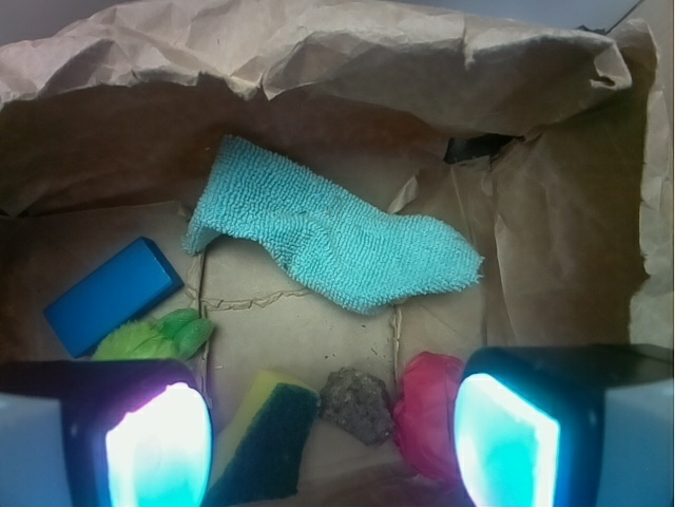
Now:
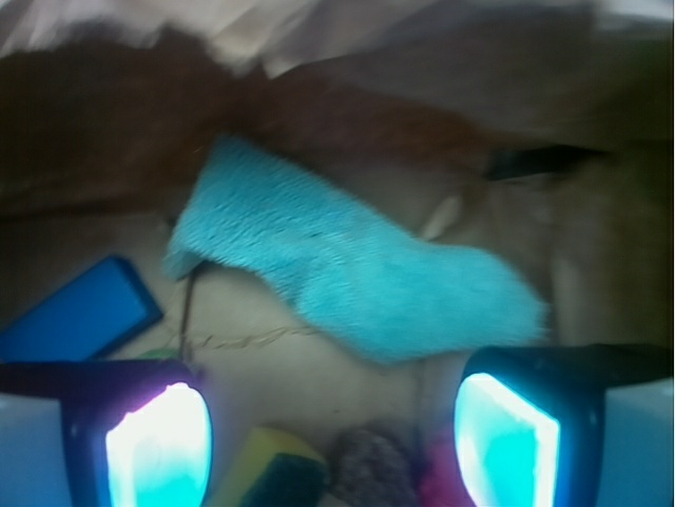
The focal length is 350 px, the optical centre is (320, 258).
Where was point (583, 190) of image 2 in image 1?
[512, 168]
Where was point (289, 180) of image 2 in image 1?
[280, 169]
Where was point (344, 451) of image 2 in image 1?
[333, 384]
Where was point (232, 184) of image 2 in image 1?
[237, 174]
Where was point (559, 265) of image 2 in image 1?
[499, 229]
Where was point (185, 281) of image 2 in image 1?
[200, 255]
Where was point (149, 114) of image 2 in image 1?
[170, 123]
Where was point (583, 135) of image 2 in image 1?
[499, 125]
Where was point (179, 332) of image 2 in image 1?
[197, 297]
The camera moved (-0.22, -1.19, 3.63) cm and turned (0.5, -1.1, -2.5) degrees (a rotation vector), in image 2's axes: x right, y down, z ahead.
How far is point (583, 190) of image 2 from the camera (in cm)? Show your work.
In image 1: (512, 168)
Lens distortion: too large to triangulate
Depth by eye ≈ 12.4 cm
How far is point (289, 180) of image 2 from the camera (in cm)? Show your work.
In image 1: (280, 169)
Lens distortion: small
With the camera's turn undone = (280, 169) rotated by (-0.5, 1.1, 2.5) degrees = (291, 171)
Shift in y = 171 − 180 = -9 px, too small to triangulate
Depth by eye ≈ 12.2 cm
